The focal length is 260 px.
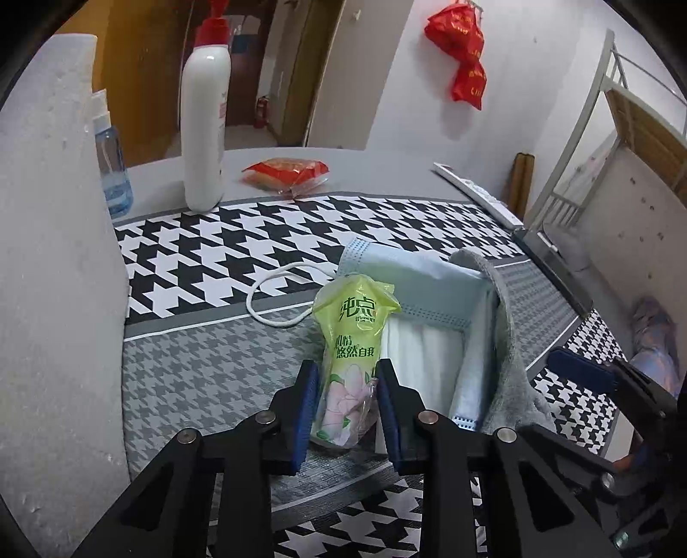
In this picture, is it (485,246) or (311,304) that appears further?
(485,246)

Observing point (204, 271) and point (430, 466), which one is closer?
point (430, 466)

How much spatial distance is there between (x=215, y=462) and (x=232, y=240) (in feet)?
0.534

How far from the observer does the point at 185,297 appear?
14.4 centimetres

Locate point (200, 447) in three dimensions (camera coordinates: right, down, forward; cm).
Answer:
(-4.4, 4.5, 6.3)

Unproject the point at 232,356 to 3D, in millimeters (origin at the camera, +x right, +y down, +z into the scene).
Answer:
(-60, 30, 129)

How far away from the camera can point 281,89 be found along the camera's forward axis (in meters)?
2.106

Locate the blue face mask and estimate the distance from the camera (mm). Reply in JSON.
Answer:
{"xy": [412, 283], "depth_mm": 144}

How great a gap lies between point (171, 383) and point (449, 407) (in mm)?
151

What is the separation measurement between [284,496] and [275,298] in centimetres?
11.3

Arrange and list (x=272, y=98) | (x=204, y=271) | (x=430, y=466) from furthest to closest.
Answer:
(x=272, y=98) > (x=204, y=271) > (x=430, y=466)

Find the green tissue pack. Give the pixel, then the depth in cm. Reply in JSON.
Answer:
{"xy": [348, 365], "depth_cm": 10.0}

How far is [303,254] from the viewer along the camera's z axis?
0.631 feet

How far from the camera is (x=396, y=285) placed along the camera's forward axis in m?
0.147

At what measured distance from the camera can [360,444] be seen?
0.373ft

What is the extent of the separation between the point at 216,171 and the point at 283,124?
260.8cm

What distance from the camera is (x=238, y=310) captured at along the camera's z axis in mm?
148

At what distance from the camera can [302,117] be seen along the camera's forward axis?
2126mm

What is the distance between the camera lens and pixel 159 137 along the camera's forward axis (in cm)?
159.3
